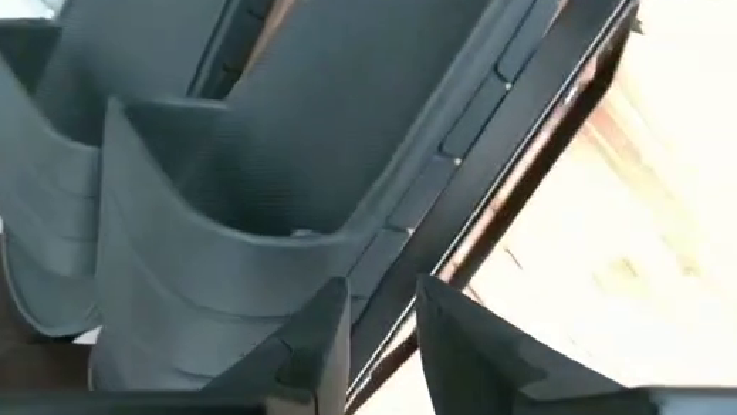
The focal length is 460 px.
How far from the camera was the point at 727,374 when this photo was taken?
27.8 cm

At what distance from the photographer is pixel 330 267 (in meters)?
0.127

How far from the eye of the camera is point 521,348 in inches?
2.76

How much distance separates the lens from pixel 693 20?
27.6cm

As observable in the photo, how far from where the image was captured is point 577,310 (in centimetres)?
30.6

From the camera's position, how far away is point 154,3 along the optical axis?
7.20 inches

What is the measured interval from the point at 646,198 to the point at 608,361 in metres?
0.106

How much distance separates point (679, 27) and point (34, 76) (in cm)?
34.4

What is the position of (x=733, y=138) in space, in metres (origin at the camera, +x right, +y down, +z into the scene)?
(0.207, -0.039, 0.272)

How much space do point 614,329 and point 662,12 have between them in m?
0.194

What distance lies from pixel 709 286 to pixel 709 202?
0.049 m

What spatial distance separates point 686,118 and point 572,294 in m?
0.124

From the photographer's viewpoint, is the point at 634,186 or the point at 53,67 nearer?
the point at 53,67

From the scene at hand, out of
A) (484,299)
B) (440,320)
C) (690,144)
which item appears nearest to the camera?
(440,320)

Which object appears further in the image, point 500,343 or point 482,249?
point 482,249

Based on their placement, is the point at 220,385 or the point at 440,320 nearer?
the point at 220,385

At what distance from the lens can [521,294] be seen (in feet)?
1.044

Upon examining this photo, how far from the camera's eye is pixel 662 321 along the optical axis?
0.289 m

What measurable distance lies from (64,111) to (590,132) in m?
0.291

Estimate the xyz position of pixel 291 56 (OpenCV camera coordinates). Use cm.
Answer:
(-2.7, -5.2, 15.8)

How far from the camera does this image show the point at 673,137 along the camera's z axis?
0.281m

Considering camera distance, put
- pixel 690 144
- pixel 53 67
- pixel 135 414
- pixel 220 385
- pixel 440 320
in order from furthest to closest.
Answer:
pixel 690 144 → pixel 53 67 → pixel 440 320 → pixel 220 385 → pixel 135 414

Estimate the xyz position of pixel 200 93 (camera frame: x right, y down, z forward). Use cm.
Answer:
(-6.6, -4.5, 17.8)
